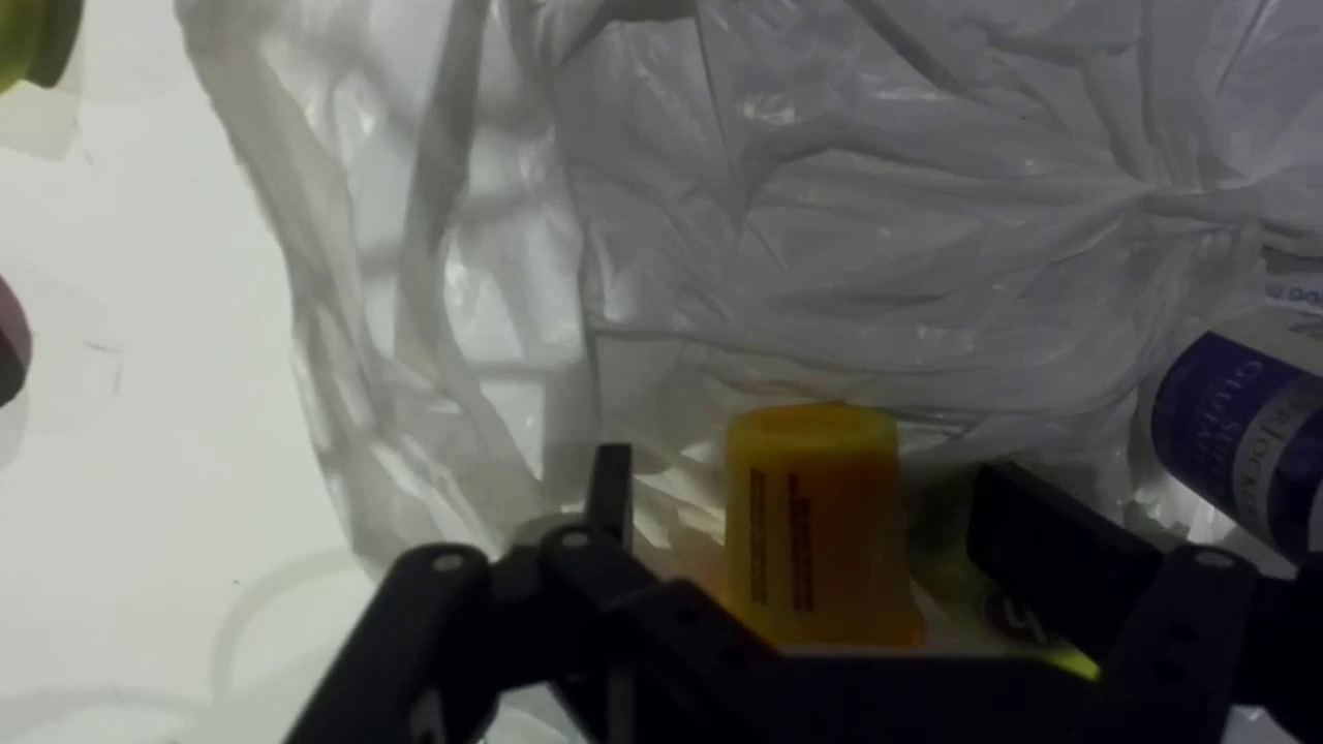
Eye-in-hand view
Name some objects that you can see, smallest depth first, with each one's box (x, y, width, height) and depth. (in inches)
1. purple and white bottle: [1147, 309, 176, 252], 5.9 in
2. yellow green object: [725, 404, 200, 243], 6.2 in
3. white plastic bag: [179, 0, 1144, 564], 6.3 in
4. yellow green object: [911, 487, 188, 193], 7.4 in
5. dark red round object: [0, 278, 32, 127], 7.8 in

